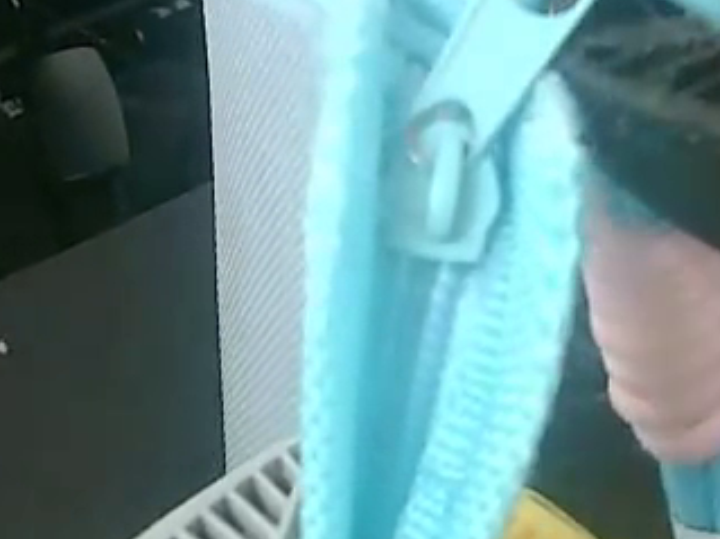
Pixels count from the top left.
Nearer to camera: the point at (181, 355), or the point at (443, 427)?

The point at (443, 427)

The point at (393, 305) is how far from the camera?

Roughly 101 mm

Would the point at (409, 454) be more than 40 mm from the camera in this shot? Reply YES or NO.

YES

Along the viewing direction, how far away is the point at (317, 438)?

Roughly 98 mm

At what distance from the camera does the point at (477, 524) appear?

Roughly 95 mm

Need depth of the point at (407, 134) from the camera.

Roughly 100 mm

